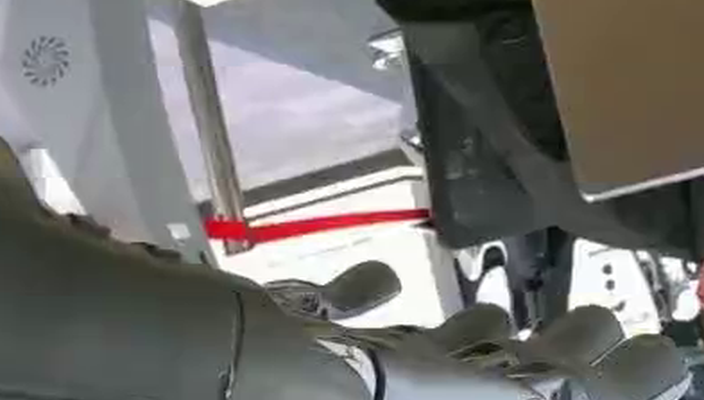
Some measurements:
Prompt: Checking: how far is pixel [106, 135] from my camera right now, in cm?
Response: It's roughly 144.4cm from the lens.

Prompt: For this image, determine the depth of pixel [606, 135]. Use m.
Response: 0.285m from the camera.

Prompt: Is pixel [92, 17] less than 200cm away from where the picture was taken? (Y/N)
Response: Y

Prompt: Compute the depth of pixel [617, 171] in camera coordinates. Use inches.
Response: Estimated at 11.0in.

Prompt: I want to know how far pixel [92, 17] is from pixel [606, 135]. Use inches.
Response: Close to 52.5in.

